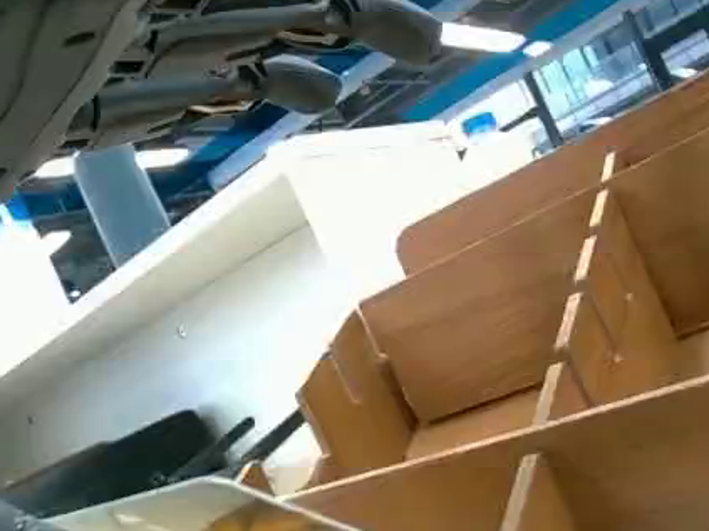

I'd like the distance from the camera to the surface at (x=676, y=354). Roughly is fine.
Approx. 18 cm.

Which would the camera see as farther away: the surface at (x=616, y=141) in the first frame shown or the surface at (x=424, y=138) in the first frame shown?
The surface at (x=424, y=138) in the first frame shown.

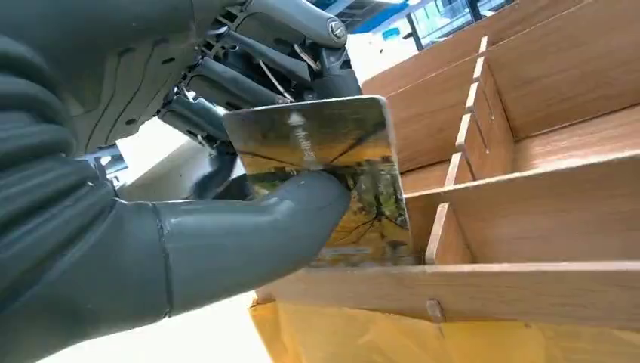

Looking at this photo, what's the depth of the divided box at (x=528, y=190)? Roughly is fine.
Approx. 9 cm.

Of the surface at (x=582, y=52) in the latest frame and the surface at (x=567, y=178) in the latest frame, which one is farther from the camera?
The surface at (x=582, y=52) in the latest frame.

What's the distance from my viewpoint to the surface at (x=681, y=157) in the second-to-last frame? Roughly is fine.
Approx. 18 cm.

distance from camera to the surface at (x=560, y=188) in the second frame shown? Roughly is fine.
Approx. 9 cm.

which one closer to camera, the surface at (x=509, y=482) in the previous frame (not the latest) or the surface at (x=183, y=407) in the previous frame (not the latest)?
The surface at (x=509, y=482) in the previous frame (not the latest).

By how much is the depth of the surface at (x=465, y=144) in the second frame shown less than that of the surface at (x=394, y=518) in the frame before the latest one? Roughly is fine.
3 cm.

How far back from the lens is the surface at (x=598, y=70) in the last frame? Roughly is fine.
Approx. 14 cm.

